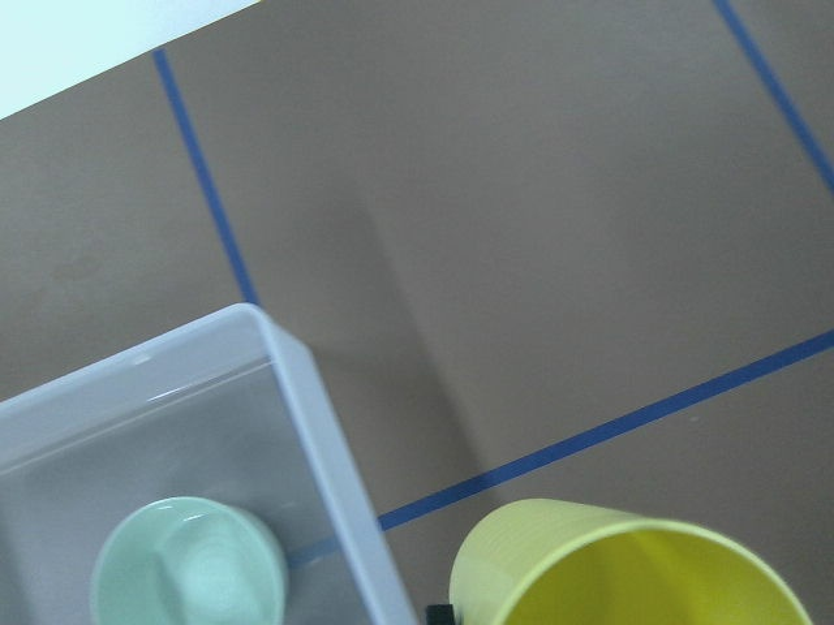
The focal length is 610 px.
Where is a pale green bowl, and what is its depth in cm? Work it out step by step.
Pixel: (189, 573)
Edges: (97, 560), (284, 560)
Span in pixels = 284 - 97 = 187 px
Actual span ~ 11.8 cm
Depth = focal length * actual span / span in pixels = 610 * 11.8 / 187 = 38.5 cm
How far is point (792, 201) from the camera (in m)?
0.398
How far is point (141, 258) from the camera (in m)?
0.446
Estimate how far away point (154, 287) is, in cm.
44.1
